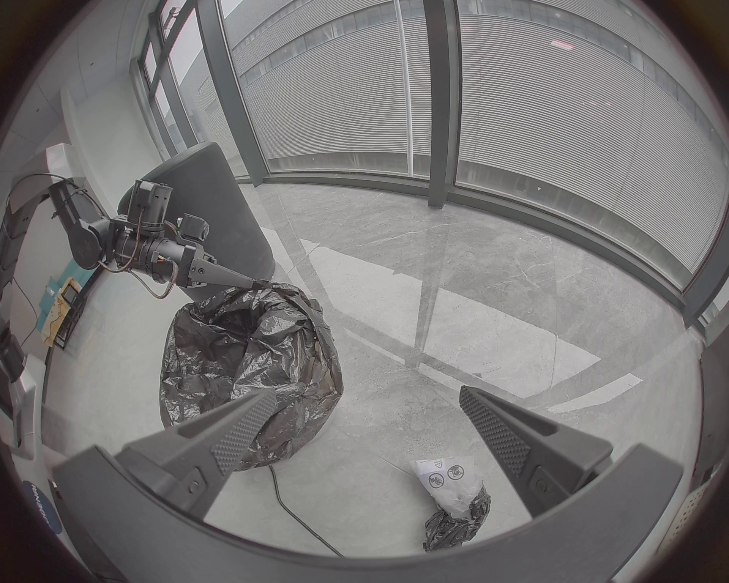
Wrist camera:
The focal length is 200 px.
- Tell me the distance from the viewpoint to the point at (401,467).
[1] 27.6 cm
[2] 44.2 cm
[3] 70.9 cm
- 1
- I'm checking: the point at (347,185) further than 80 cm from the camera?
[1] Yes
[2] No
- 1
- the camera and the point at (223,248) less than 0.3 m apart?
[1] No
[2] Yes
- 1
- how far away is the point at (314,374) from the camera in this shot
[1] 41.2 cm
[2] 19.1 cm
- 2
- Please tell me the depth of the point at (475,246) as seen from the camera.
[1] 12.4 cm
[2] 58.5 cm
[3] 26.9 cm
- 2
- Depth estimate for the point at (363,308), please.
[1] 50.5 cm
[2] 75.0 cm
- 1
